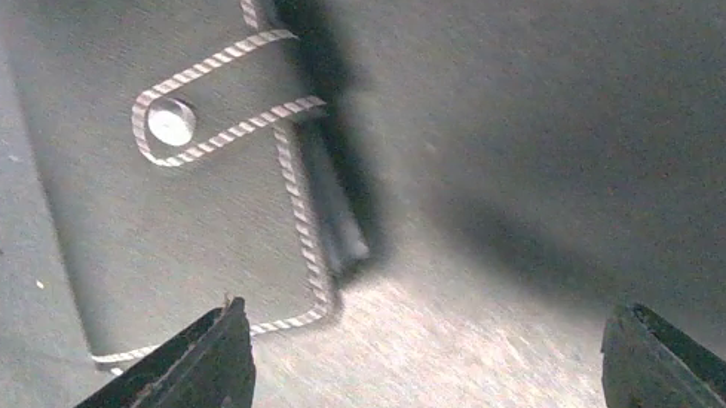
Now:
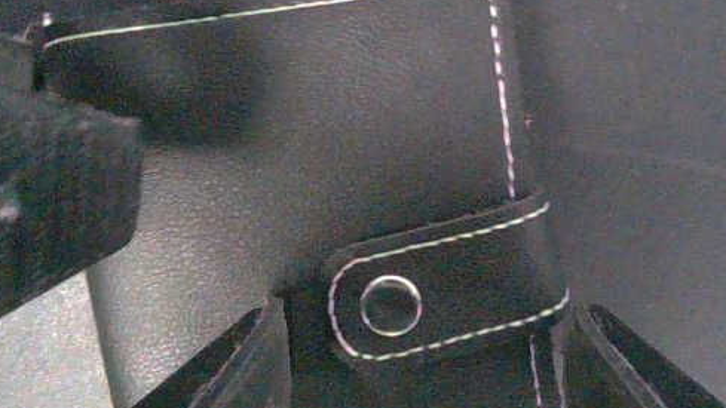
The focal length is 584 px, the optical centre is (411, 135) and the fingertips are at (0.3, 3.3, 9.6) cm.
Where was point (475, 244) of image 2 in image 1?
[225, 70]
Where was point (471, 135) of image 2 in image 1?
out of view
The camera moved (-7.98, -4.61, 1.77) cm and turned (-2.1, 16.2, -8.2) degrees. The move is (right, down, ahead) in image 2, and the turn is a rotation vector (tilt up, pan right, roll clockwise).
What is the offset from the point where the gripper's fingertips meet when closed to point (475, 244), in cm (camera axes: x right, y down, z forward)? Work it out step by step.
In image 1: (225, 70)
Lens distortion: small
Without the rotation = (225, 70) rotated by (2.1, -16.2, 8.2) degrees = (33, -6)
Parallax in x = 33 - 475 = -442 px
Pixels from centre = 33 - 411 = -378 px
Depth = (focal length * move right - pixels from centre * move ahead) / parallax = (584 * (-7.98) - (-378) * 1.77) / (-442) = (-4660.32 - (-669.06)) / (-442) = -3991.26 / (-442) = 9.0 cm
Right of the camera = (x - centre x) * depth / focal length = (475 - 411) * 9.0 / 584 = 1.0 cm
Down from the camera = (y - centre y) * depth / focal length = (244 - 135) * 9.0 / 584 = 1.7 cm
Offset = (right, down, depth) - fingertips = (1.0, 1.7, 9.0) - (0.3, 3.3, 9.6) = (0.7, -1.6, -0.6) cm
Is that point where the fingertips would close? maybe
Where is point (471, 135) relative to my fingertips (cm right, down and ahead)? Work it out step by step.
In image 1: out of view, so can't triangulate
Estimated depth: about 9.4 cm
Right of the camera = (x - centre x) * depth / focal length = (471 - 411) * 9.4 / 584 = 1.0 cm
Down from the camera = (y - centre y) * depth / focal length = (135 - 135) * 9.4 / 584 = 0.0 cm
Offset = (right, down, depth) - fingertips = (1.0, 0.0, 9.4) - (0.3, 3.3, 9.6) = (0.7, -3.3, -0.2) cm
Is that point where the fingertips would close? no
